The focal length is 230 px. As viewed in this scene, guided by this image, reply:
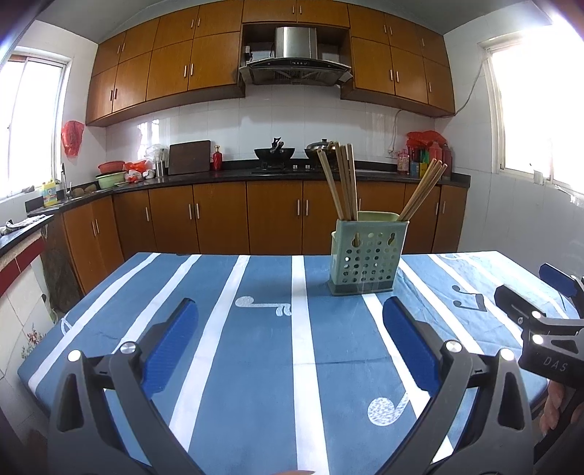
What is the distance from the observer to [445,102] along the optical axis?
1.483 metres

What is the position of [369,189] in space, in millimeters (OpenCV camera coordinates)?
(563, -353, 1534)

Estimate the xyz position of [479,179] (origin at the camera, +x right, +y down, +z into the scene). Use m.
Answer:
(1.659, -0.519, 1.416)

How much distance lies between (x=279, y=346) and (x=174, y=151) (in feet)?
6.844

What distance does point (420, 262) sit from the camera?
527 mm

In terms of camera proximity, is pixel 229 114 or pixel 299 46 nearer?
pixel 299 46

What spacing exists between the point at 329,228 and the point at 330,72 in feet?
4.161

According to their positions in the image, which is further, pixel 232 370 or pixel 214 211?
pixel 214 211

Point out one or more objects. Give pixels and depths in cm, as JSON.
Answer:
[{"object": "blue striped tablecloth", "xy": [256, 365], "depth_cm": 25.0}]

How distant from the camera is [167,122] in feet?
5.742

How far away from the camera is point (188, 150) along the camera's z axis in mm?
1802

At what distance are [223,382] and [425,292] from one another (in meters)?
0.400

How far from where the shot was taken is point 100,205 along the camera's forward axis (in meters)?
1.236

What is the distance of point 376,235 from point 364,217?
0.060 m

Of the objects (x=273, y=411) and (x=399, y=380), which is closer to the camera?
(x=273, y=411)

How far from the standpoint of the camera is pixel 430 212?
5.310 ft

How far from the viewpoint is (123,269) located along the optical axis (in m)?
0.451

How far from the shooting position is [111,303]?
0.324 metres
